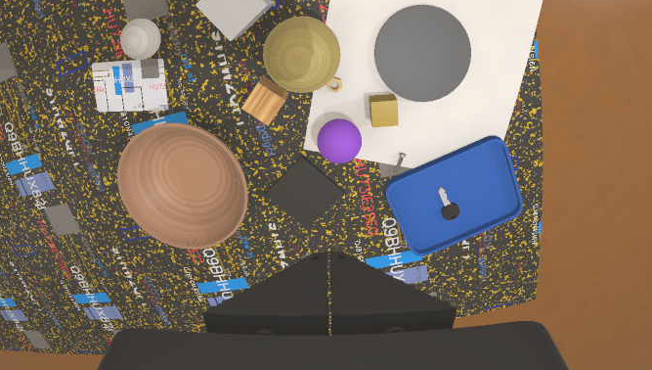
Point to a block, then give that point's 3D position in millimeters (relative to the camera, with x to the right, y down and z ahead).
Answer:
(383, 111), at (53, -67, 383)

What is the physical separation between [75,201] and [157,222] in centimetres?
13.0

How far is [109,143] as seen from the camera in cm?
42.7

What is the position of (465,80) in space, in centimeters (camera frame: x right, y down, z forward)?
(13.7, -10.1, 39.2)

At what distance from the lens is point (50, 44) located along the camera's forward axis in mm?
377

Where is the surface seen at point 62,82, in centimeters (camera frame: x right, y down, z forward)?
(-29.1, -11.0, 39.6)

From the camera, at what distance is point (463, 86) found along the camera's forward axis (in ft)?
1.294

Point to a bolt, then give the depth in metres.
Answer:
[399, 162], 0.426 metres

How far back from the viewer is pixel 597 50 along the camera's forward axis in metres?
1.094

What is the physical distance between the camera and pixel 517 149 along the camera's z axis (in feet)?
1.384

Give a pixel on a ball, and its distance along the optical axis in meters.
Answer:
[301,54], 0.321 meters

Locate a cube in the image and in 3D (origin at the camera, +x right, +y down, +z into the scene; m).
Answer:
(265,101), at (-0.055, -0.075, 0.375)

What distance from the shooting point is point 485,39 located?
37.3cm

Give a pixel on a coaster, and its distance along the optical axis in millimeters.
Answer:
(422, 53), 377 millimeters

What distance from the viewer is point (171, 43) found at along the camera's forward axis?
380 mm

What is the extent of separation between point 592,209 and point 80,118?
156.3 cm

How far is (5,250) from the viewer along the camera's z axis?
1.654 ft

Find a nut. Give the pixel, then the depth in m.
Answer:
(337, 88), 0.392 m

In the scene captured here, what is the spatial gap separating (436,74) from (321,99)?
11.4 centimetres

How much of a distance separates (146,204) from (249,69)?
18.3cm
